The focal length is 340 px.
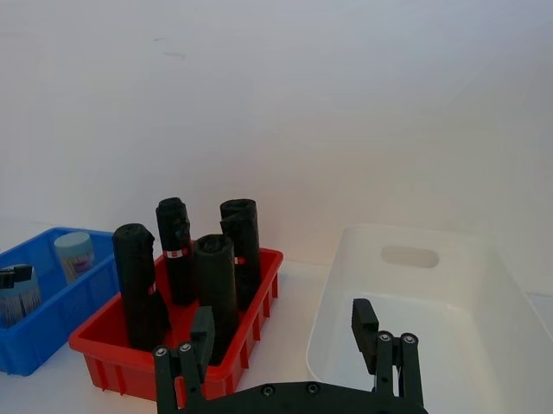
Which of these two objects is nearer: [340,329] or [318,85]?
[340,329]

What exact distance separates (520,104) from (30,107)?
2.724 ft

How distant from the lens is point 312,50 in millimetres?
486

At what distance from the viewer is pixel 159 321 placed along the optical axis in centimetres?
41.6

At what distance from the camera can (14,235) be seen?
2.369ft

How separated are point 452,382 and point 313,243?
11.68 inches

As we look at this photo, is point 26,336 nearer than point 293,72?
Yes

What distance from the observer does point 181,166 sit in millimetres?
617

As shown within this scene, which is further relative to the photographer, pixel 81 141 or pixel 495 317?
pixel 81 141

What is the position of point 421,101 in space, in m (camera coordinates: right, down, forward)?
(0.203, -0.148, 0.470)

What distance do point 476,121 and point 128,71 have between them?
0.55 m

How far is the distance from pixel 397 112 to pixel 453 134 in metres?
0.08

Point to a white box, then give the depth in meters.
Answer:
[485, 285], 0.427 meters

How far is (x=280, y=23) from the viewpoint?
0.48m

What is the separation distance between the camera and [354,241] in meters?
0.49

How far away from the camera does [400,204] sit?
532mm

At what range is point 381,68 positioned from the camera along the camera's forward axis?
1.539 feet

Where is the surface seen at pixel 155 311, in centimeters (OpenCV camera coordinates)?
(-14.2, 12.5, 40.3)
